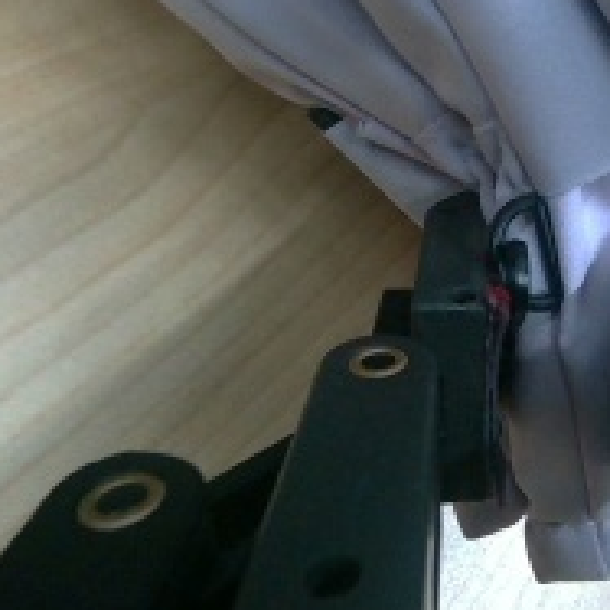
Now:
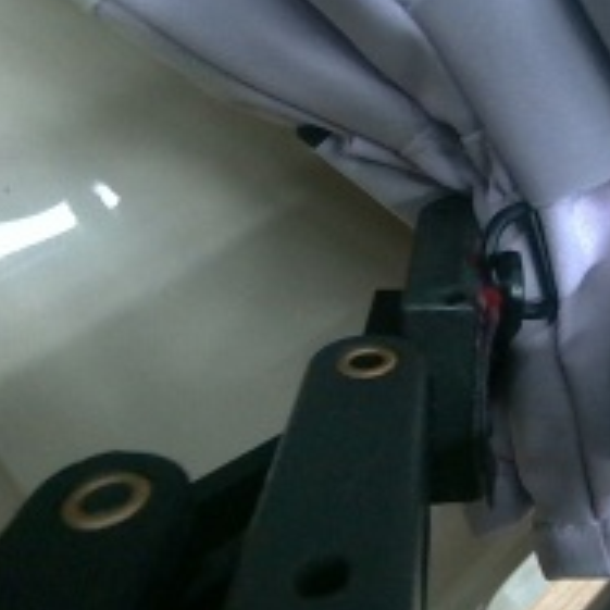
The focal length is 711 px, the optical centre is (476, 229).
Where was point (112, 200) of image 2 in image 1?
out of view
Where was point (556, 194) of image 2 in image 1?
moved
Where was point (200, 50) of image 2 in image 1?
moved
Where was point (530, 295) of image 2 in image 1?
moved
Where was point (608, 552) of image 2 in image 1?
moved
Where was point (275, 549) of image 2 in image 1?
on the gripper
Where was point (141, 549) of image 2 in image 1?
on the gripper
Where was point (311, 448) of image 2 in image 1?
on the gripper
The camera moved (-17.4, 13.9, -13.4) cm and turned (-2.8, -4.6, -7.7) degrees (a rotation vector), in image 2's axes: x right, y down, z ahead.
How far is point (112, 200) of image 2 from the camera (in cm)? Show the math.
In image 1: out of view, so can't triangulate
Estimated depth ≈ 15.7 cm
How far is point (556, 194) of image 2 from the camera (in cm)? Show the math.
In image 1: it moved, so can't triangulate
Estimated depth ≈ 8.5 cm
